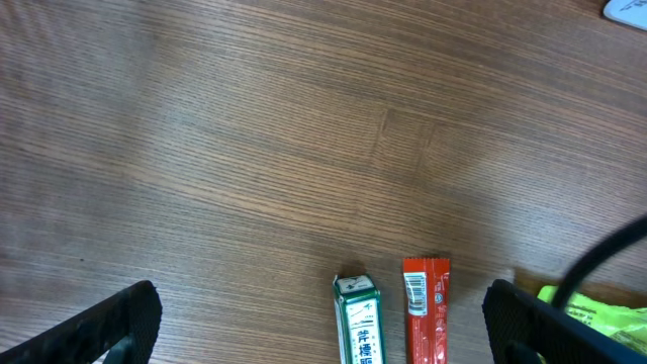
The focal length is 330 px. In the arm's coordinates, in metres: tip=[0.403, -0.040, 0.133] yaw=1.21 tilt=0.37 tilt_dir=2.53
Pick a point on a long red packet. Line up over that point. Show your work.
Long red packet: pixel (426, 271)
Where the gripper would land: (303, 210)
Gap right in the picture ≈ 0.092 m
Gap up in the picture ≈ -0.046 m
Picture right, in the arm's axes = (cos(yaw), sin(yaw)) = (cos(1.21), sin(1.21)) = (0.353, 0.936)
Picture up, in the arm's axes = (-sin(yaw), cos(yaw)) = (-0.936, 0.353)
Move = gap right × picture right + gap up × picture up = 0.092 × (0.353, 0.936) + (-0.046) × (-0.936, 0.353) = (0.076, 0.070) m
Target = tip + move = (0.403, -0.040) + (0.076, 0.070) = (0.479, 0.030) m
Length of the move = √(0.076² + 0.070²) = 0.103 m
Lined up to begin with (within 0.02 m)? 0.103 ≥ 0.02, so no
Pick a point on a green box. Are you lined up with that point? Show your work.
Green box: pixel (358, 302)
Where the gripper would land: (303, 210)
Gap right in the picture ≈ 0.036 m
Gap up in the picture ≈ -0.059 m
Picture right, in the arm's axes = (cos(yaw), sin(yaw)) = (cos(1.21), sin(1.21)) = (0.353, 0.936)
Picture up, in the arm's axes = (-sin(yaw), cos(yaw)) = (-0.936, 0.353)
Move = gap right × picture right + gap up × picture up = 0.036 × (0.353, 0.936) + (-0.059) × (-0.936, 0.353) = (0.068, 0.013) m
Target = tip + move = (0.403, -0.040) + (0.068, 0.013) = (0.471, -0.027) m
Length of the move = √(0.068² + 0.013²) = 0.069 m
Lined up (within 0.02 m)? 0.069 ≥ 0.02, so no
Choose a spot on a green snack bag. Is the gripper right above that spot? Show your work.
Green snack bag: pixel (619, 322)
Where the gripper would land: (303, 210)
Gap right in the picture ≈ 0.253 m
Gap up in the picture ≈ -0.090 m
Picture right, in the arm's axes = (cos(yaw), sin(yaw)) = (cos(1.21), sin(1.21)) = (0.353, 0.936)
Picture up, in the arm's axes = (-sin(yaw), cos(yaw)) = (-0.936, 0.353)
Move = gap right × picture right + gap up × picture up = 0.253 × (0.353, 0.936) + (-0.090) × (-0.936, 0.353) = (0.174, 0.205) m
Target = tip + move = (0.403, -0.040) + (0.174, 0.205) = (0.577, 0.165) m
Length of the move = √(0.174² + 0.205²) = 0.269 m
Lined up (within 0.02 m)? 0.269 ≥ 0.02, so no
